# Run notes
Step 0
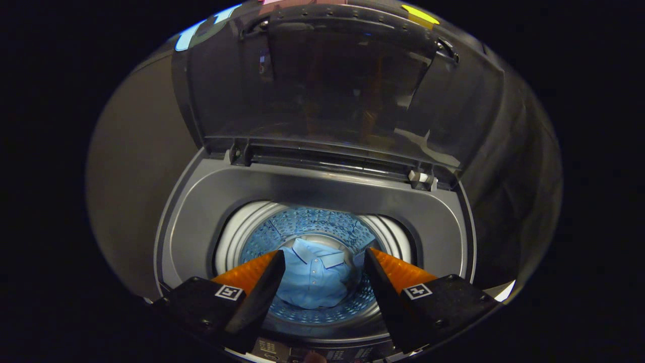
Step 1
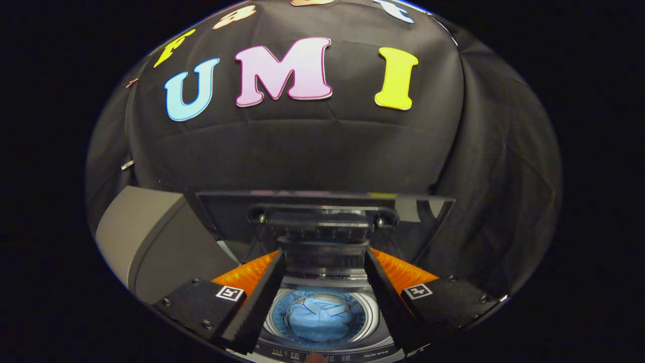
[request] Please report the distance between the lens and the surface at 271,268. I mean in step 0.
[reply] 10.8 cm
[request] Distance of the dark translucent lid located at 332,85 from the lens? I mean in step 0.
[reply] 13.6 cm
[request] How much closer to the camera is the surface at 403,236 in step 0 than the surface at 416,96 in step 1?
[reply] 23.0 cm
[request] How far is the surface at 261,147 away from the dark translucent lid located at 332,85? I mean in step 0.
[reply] 12.7 cm
